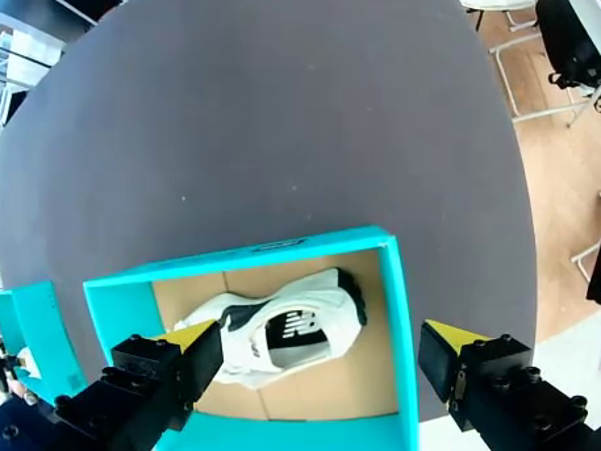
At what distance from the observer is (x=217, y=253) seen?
0.374 m

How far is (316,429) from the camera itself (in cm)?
34.4

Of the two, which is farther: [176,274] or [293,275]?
[293,275]

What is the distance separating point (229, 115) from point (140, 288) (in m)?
0.297

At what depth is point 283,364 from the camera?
0.904ft

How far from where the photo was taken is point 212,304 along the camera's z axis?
354 millimetres

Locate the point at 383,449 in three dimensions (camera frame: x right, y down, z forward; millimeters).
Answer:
(102, 299, 269)

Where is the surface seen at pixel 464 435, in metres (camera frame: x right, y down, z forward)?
(0.278, 0.376, 0.318)

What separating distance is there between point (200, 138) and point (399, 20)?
352 mm

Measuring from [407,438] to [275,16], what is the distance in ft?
2.032

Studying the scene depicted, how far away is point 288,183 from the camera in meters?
0.360

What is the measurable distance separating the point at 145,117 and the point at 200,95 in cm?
11.7

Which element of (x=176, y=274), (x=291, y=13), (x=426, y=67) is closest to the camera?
(x=176, y=274)

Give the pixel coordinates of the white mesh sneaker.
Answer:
(286,332)

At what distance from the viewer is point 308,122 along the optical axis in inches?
13.83

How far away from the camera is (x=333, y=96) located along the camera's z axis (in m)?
0.343

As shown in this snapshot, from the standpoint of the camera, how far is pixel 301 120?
0.353 m

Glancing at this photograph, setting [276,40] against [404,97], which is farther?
[276,40]
